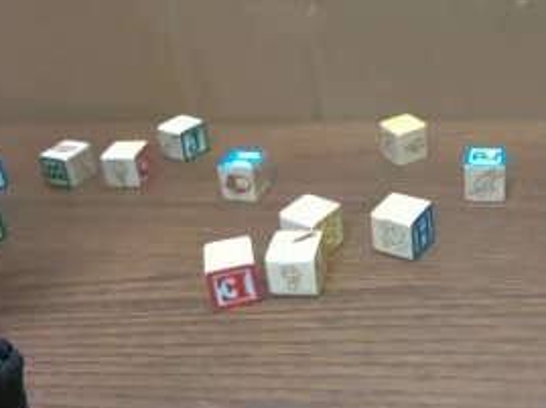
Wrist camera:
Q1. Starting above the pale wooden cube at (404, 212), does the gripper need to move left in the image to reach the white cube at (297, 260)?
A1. yes

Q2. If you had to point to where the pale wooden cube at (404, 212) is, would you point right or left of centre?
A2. right

